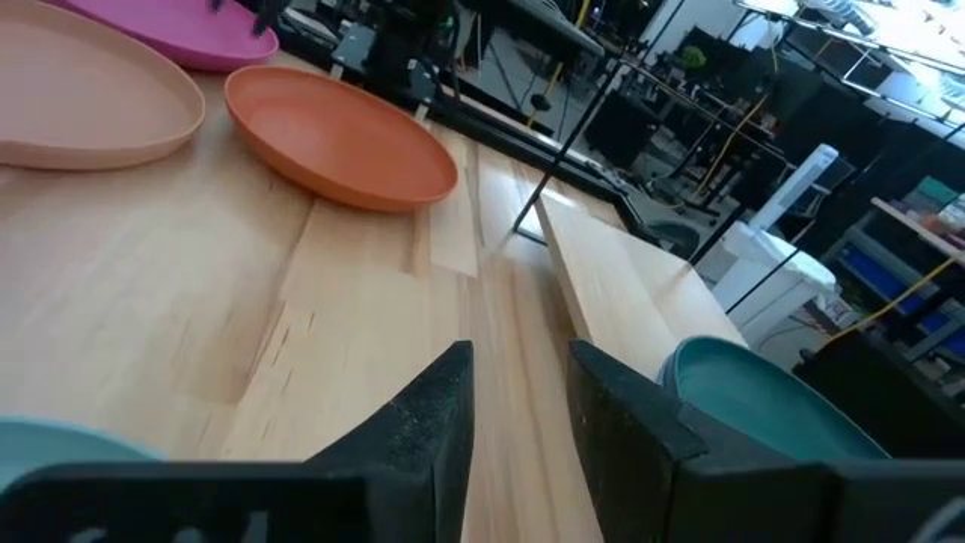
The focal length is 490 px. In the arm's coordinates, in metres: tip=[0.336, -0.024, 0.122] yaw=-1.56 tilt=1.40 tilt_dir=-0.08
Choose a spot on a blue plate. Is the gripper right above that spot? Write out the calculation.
Blue plate: pixel (41, 444)
Where the gripper would land: below the picture
Gap right in the picture ≈ -0.108 m
Gap up in the picture ≈ 0.020 m
Picture right, in the arm's axes = (cos(yaw), sin(yaw)) = (cos(-1.56), sin(-1.56)) = (0.011, -1.000)
Picture up, in the arm's axes = (-sin(yaw), cos(yaw)) = (1.000, 0.011)
Move = gap right · picture right + gap up · picture up = -0.108 · (0.011, -1.000) + 0.020 · (1.000, 0.011) = (0.019, 0.108) m
New position = tip + move = (0.336, -0.024) + (0.019, 0.108) = (0.355, 0.084) m
Length of the move = √(0.019² + 0.108²) = 0.110 m
Lined up (within 0.02 m)? 0.110 ≥ 0.02, so no
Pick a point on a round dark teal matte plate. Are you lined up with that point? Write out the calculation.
Round dark teal matte plate: pixel (715, 374)
Where the gripper would land: below the picture
Gap right in the picture ≈ 0.189 m
Gap up in the picture ≈ 0.146 m
Picture right, in the arm's axes = (cos(yaw), sin(yaw)) = (cos(-1.56), sin(-1.56)) = (0.011, -1.000)
Picture up, in the arm's axes = (-sin(yaw), cos(yaw)) = (1.000, 0.011)
Move = gap right · picture right + gap up · picture up = 0.189 · (0.011, -1.000) + 0.146 · (1.000, 0.011) = (0.148, -0.187) m
New position = tip + move = (0.336, -0.024) + (0.148, -0.187) = (0.484, -0.211) m
Length of the move = √(0.148² + (-0.187)²) = 0.238 m
Lined up (within 0.02 m)? 0.238 ≥ 0.02, so no
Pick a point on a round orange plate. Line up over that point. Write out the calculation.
Round orange plate: pixel (340, 142)
Where the gripper would land: below the picture
Gap right in the picture ≈ -0.093 m
Gap up in the picture ≈ 0.338 m
Picture right, in the arm's axes = (cos(yaw), sin(yaw)) = (cos(-1.56), sin(-1.56)) = (0.011, -1.000)
Picture up, in the arm's axes = (-sin(yaw), cos(yaw)) = (1.000, 0.011)
Move = gap right · picture right + gap up · picture up = -0.093 · (0.011, -1.000) + 0.338 · (1.000, 0.011) = (0.337, 0.097) m
New position = tip + move = (0.336, -0.024) + (0.337, 0.097) = (0.673, 0.073) m
Length of the move = √(0.337² + 0.097²) = 0.351 m
Lined up to begin with (within 0.02 m)? 0.351 ≥ 0.02, so no
